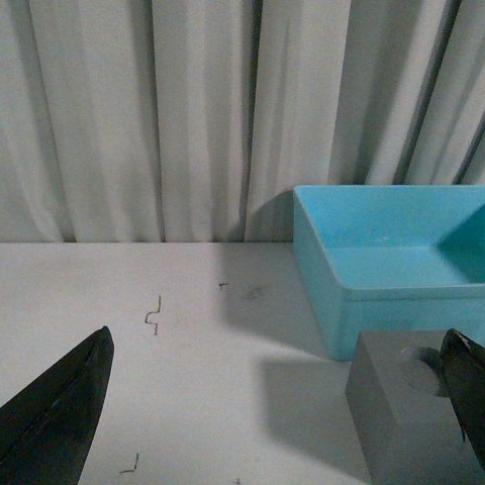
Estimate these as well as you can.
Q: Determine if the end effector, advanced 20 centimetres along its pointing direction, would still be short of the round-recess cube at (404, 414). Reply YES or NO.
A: NO
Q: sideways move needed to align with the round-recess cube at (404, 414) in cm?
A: 10.9 centimetres right
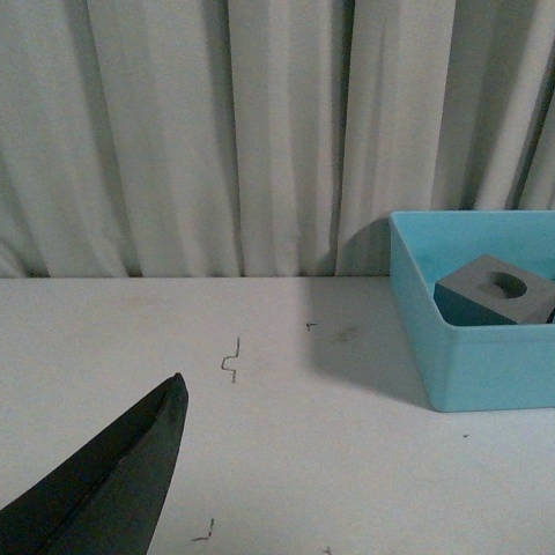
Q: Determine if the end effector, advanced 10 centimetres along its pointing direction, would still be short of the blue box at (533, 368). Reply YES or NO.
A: YES
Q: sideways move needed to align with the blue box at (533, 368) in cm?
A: 17.0 centimetres right
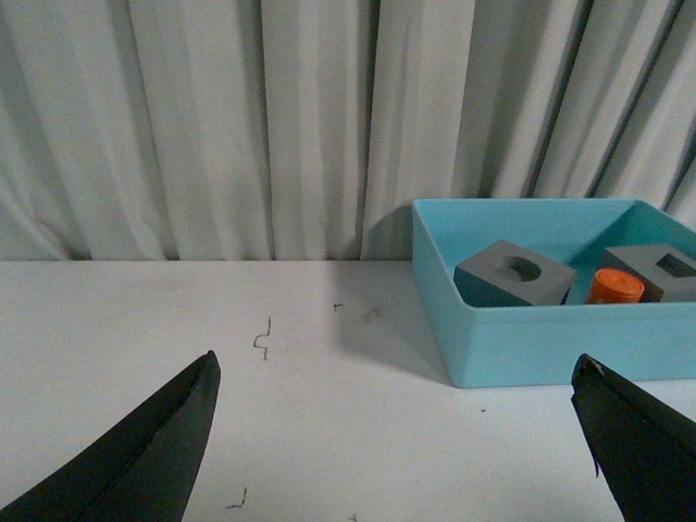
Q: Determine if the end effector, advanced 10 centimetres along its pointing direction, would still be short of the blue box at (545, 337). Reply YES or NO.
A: YES
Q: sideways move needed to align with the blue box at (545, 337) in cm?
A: 16.6 centimetres right
